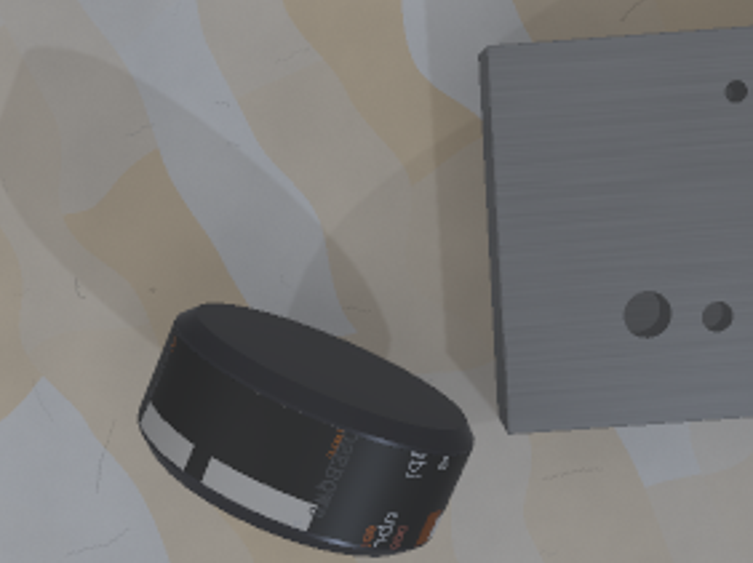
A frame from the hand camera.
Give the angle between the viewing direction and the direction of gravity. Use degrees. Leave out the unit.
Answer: 7
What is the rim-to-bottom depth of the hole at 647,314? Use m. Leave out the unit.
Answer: 0.011
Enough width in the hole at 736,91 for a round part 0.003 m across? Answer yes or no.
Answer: yes
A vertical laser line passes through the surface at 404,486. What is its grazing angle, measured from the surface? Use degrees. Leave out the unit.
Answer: 53
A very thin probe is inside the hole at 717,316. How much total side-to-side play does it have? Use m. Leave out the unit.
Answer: 0.009
